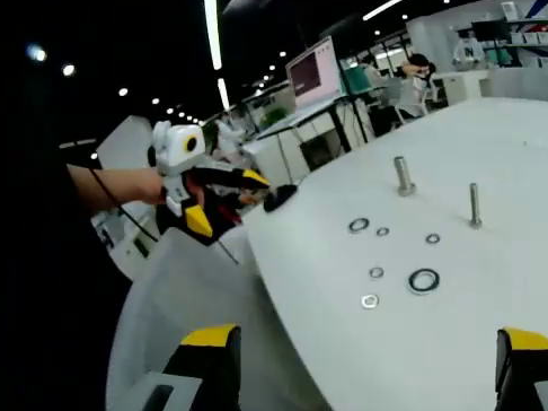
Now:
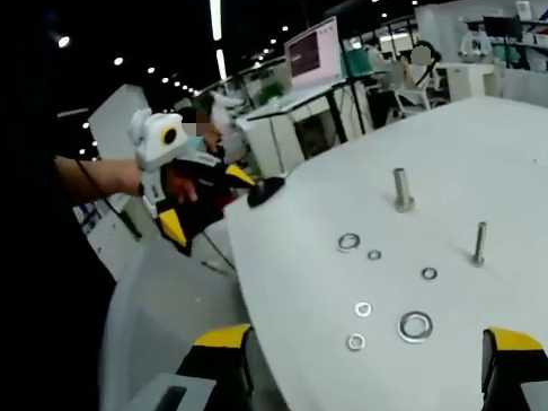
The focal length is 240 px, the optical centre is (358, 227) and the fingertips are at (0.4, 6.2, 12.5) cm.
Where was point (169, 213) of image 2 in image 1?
[195, 209]
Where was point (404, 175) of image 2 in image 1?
[404, 162]
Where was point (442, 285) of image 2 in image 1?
[445, 246]
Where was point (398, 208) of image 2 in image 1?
[401, 193]
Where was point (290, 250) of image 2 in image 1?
[306, 238]
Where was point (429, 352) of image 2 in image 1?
[437, 304]
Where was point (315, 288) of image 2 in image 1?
[330, 264]
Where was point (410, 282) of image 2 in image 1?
[416, 247]
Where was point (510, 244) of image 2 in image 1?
[505, 208]
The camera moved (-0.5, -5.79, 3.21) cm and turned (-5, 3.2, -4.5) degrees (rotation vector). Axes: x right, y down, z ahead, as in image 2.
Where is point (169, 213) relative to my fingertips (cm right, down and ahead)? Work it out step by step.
Match in image 1: (195, 209)
Lens distortion: too large to triangulate
Depth ~ 21.5 cm
Right of the camera ~ -21.9 cm
Down from the camera ~ -1.6 cm
Offset = (right, down, depth) - fingertips = (-21.9, -1.6, 21.5) - (0.4, 6.2, 12.5) = (-22.3, -7.8, 9.0) cm
Is that point where the fingertips would close? no
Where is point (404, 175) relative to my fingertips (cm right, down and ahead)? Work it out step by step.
Match in image 1: (404, 162)
Lens distortion: small
Corrected for the turn = (404, 162) rotated by (5, -3.2, 4.5) degrees = (397, 143)
Parallax in y = 143 - 175 = -32 px
Pixels from centre = 143 - 227 = -84 px
Depth = (focal length * move down - pixels from centre * move ahead) / parallax = (240 * (-5.79) - (-84) * 3.21) / (-32) = (-1389.6 - (-269.64)) / (-32) = -1119.96 / (-32) = 35.0 cm
Right of the camera ~ 6.9 cm
Down from the camera ~ -7.9 cm
Offset = (right, down, depth) - fingertips = (6.9, -7.9, 35.0) - (0.4, 6.2, 12.5) = (6.5, -14.1, 22.5) cm
Is that point where the fingertips would close? no
